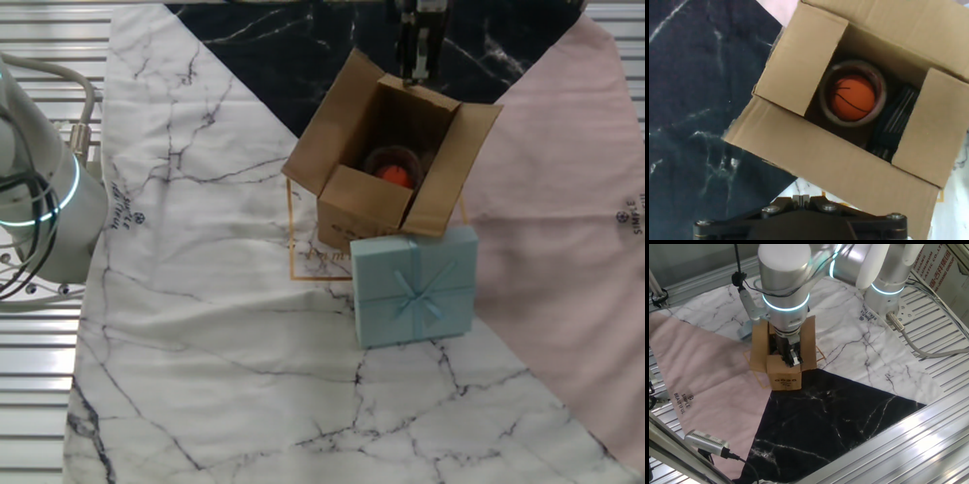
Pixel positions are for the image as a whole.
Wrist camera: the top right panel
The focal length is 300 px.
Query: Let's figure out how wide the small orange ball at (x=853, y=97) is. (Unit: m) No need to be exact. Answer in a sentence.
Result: A grasp on the small orange ball at (x=853, y=97) requires a jaw opening of about 0.06 m.
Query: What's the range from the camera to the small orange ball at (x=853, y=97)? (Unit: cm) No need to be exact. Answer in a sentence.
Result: The small orange ball at (x=853, y=97) appears at a camera distance of 38 cm.
